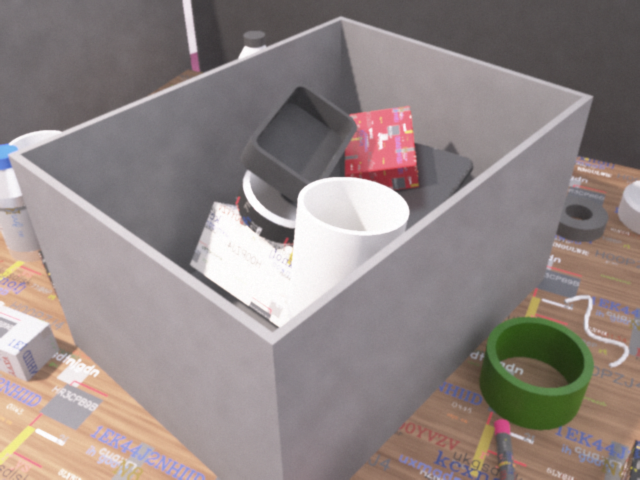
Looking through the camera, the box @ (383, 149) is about 639 millimetres away.
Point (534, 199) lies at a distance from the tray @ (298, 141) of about 220 millimetres.
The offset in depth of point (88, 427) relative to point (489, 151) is -106 millimetres.
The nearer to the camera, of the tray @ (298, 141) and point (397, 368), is point (397, 368).
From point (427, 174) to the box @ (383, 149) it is 51 millimetres.
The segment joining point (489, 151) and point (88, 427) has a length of 472 millimetres.
